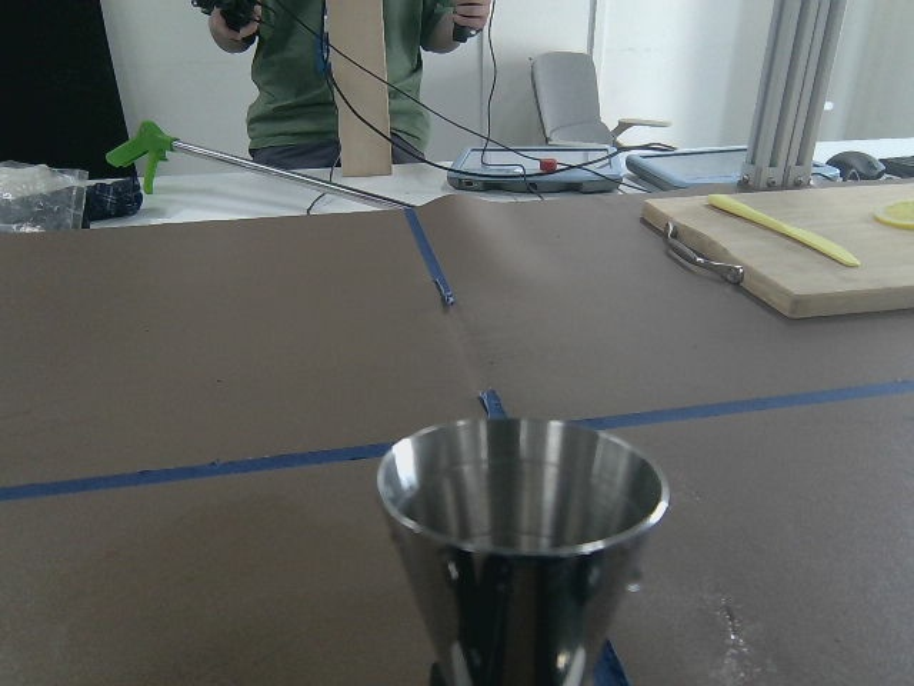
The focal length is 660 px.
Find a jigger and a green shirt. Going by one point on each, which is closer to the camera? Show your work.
Jigger: pixel (521, 520), depth ≈ 20.6 cm
Green shirt: pixel (293, 110), depth ≈ 145.7 cm
Comparison: 20.6 < 145.7
Closer to the camera: jigger
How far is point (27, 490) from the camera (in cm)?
28.7
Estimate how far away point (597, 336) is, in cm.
41.1
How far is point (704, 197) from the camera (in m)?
0.62
